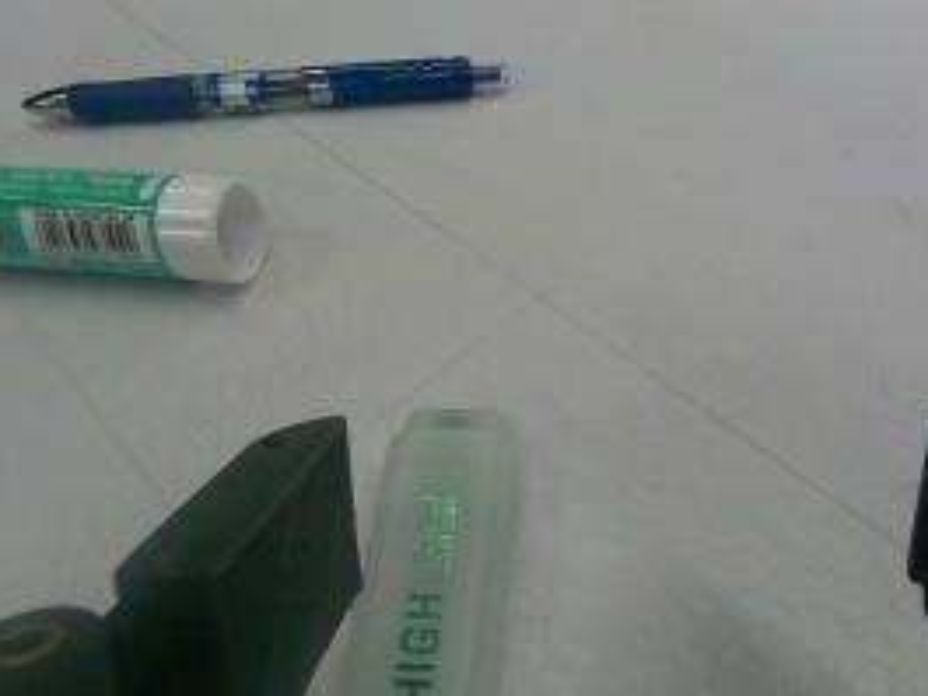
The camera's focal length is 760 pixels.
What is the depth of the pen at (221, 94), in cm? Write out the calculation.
Actual size ~ 15.0 cm
Edge pixels: (26, 108), (505, 75)
Apparent size = sqrt((505 - 26)**2 + (108 - 75)**2) = 480 px
Depth = focal length * actual size / apparent size = 760 * 15.0 / 480 = 23.8 cm
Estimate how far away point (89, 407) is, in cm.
16.8
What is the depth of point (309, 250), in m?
0.196
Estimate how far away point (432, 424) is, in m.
0.143
